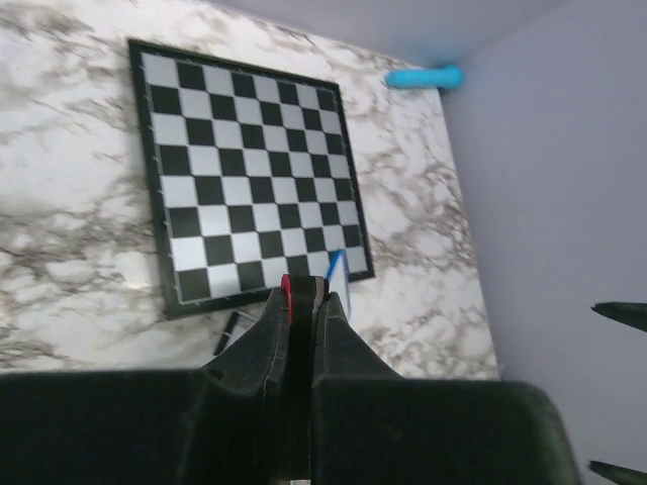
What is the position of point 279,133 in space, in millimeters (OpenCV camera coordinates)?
(-64, -157, 546)

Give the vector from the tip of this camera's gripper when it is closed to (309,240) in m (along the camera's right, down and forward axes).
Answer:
(-0.016, -0.028, 0.398)

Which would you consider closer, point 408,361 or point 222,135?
point 222,135

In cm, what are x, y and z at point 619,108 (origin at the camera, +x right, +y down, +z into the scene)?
(49.4, -23.4, 66.0)

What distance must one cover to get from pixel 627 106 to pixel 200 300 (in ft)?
2.413

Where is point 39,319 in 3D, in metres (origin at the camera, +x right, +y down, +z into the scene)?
(-0.265, 0.067, 0.363)

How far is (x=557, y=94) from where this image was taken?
0.728 meters

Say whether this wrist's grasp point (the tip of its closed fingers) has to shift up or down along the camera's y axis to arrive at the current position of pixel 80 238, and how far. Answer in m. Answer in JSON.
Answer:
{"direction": "up", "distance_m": 0.027}

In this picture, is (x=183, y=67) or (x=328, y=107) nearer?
(x=183, y=67)

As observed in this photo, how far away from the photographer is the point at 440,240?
77.0 centimetres

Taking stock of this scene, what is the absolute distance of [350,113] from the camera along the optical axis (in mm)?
672

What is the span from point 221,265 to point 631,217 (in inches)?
26.49

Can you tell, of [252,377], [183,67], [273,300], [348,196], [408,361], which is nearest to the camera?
[252,377]

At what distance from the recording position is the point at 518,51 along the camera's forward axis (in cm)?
77.2

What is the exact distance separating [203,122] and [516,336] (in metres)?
0.746

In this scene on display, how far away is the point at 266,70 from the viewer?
547mm

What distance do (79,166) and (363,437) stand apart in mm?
465

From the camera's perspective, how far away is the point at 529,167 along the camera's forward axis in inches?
30.76

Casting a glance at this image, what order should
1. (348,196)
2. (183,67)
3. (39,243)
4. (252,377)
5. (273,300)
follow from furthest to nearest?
1. (348,196)
2. (183,67)
3. (39,243)
4. (273,300)
5. (252,377)

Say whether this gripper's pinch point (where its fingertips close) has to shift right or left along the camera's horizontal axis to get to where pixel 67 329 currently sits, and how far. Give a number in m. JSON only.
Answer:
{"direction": "left", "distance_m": 0.242}

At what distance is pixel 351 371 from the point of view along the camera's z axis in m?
0.075

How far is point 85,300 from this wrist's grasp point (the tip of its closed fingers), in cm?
33.5

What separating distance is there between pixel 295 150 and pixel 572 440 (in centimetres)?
77.7

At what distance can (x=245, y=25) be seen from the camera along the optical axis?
0.566 m

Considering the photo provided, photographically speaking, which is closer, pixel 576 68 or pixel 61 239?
pixel 61 239

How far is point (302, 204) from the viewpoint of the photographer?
550 millimetres

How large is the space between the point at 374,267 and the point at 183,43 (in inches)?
16.45
